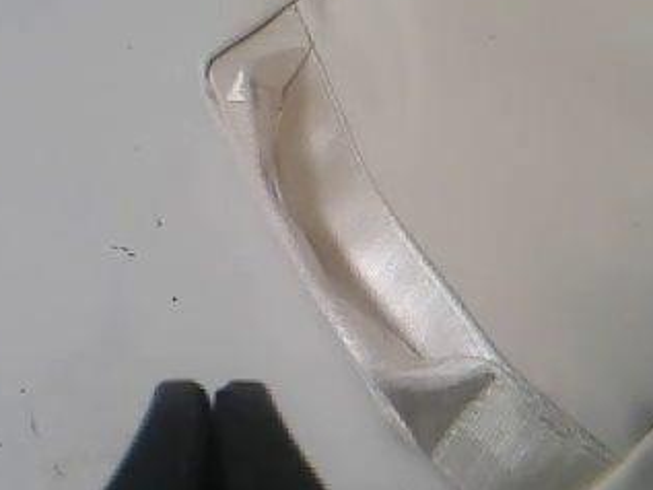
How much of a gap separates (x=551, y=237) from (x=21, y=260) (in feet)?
0.550

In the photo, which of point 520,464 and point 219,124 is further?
point 219,124

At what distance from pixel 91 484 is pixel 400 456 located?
8.3 centimetres

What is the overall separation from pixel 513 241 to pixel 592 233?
0.019 metres

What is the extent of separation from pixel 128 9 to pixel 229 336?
187mm

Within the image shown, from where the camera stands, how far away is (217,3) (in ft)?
1.414

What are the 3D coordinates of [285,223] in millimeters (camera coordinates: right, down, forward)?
(-12, -6, 298)

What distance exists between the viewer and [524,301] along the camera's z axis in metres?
0.254

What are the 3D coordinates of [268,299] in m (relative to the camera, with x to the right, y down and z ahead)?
(-0.018, 0.017, 0.316)

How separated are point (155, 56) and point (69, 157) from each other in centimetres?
6.8

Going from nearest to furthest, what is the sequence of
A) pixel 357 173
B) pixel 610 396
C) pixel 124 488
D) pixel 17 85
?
pixel 124 488, pixel 610 396, pixel 357 173, pixel 17 85

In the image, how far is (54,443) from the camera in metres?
0.277

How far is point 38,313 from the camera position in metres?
0.309

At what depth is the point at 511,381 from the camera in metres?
0.248

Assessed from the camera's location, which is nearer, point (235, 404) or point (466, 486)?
point (235, 404)

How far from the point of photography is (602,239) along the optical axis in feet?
0.817

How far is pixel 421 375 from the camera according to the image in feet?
0.867

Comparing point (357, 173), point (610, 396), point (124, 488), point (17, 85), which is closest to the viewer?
point (124, 488)

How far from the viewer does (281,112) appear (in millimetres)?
340

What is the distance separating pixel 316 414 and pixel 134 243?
0.088 m

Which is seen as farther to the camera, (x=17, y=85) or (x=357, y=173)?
(x=17, y=85)

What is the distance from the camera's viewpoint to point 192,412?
0.106 meters

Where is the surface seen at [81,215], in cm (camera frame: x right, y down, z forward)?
(-8.4, -1.0, 34.0)
